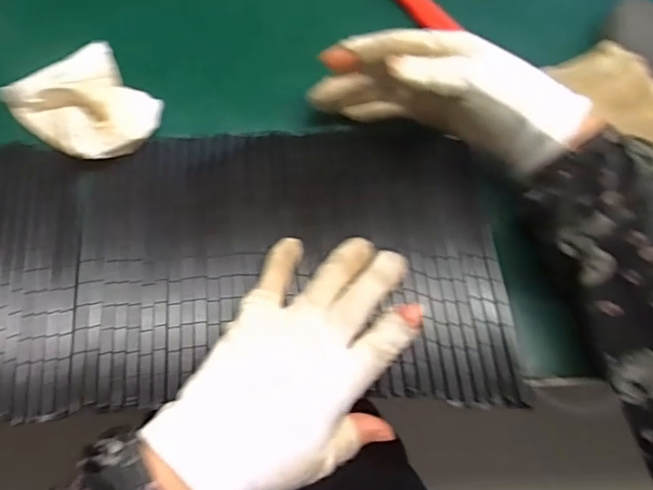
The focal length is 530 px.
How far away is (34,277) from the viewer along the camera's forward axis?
30.8 cm

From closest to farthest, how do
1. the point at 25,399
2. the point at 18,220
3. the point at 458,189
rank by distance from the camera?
the point at 25,399 < the point at 18,220 < the point at 458,189

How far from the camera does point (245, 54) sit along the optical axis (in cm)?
38.7

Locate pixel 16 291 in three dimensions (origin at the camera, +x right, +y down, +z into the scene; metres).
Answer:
(-0.192, 0.029, 0.304)

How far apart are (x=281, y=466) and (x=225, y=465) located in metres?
0.029

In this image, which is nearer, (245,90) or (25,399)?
(25,399)

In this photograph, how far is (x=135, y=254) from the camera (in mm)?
323

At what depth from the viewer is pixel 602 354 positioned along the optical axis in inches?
12.96

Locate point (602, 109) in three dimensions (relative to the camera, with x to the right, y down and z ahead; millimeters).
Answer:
(186, -97, 394)

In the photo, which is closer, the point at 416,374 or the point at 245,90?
the point at 416,374

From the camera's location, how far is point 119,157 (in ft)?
1.107

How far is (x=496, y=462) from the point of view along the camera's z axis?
1023mm

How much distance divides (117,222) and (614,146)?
0.289 m

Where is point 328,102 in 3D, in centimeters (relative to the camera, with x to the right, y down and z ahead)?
(-0.1, -9.6, 34.6)

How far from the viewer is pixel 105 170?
33.4 centimetres

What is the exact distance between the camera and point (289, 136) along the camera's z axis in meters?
0.365

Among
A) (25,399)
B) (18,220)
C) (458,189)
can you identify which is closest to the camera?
(25,399)

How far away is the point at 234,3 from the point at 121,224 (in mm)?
206

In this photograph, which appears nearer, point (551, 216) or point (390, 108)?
point (551, 216)

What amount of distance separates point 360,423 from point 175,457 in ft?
0.339

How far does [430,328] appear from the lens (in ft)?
1.116

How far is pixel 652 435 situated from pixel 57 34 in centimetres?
45.9

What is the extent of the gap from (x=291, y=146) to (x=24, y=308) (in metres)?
0.202
